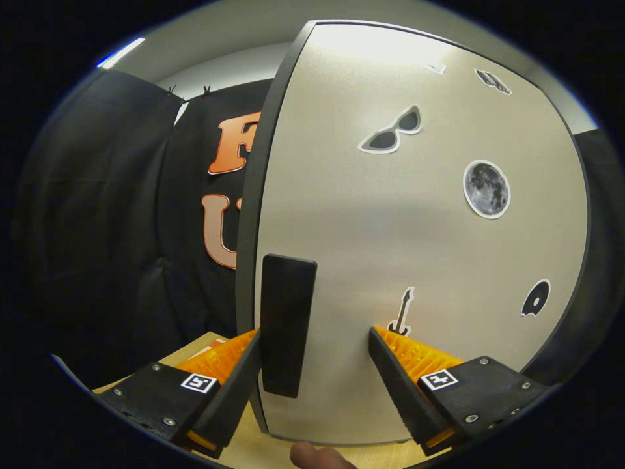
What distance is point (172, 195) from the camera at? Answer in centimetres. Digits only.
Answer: 72.6
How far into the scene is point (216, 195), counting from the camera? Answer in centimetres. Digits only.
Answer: 68.6
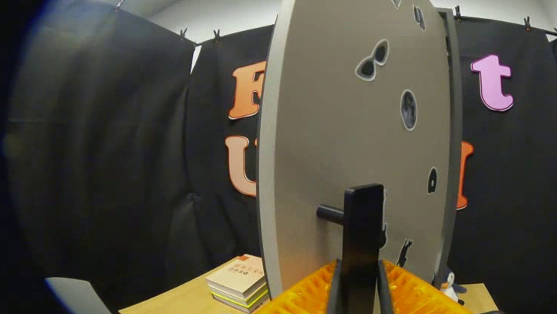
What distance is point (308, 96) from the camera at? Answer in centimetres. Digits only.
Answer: 13.2
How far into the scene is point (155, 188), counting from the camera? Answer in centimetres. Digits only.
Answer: 104.6
